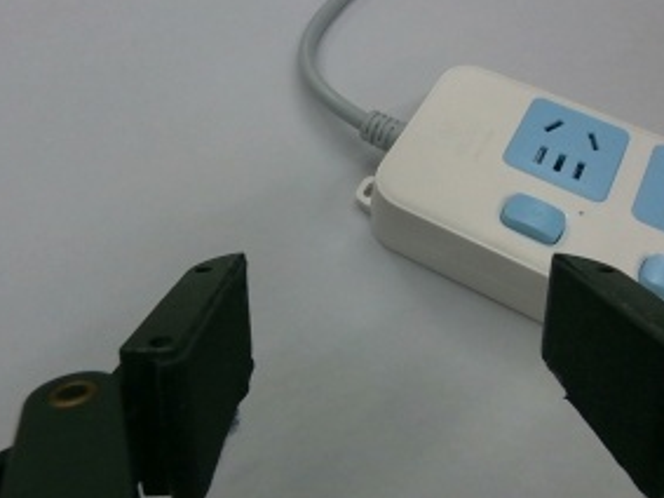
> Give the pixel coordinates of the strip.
column 587, row 193
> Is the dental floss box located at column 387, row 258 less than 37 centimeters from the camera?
not in view
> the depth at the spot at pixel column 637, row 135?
17.2 centimeters
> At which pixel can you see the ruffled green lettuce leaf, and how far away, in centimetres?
can't see any ruffled green lettuce leaf
